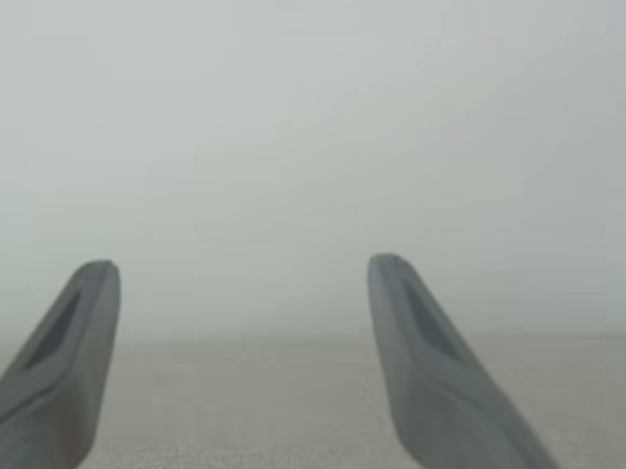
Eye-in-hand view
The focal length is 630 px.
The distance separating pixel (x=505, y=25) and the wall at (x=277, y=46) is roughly 21.3 cm.
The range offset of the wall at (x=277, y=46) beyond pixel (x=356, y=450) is 20.7 cm.
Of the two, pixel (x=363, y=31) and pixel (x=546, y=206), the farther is pixel (x=546, y=206).
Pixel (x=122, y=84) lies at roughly 56.8 cm from the camera.
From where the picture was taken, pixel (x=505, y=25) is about 59.2 cm away.
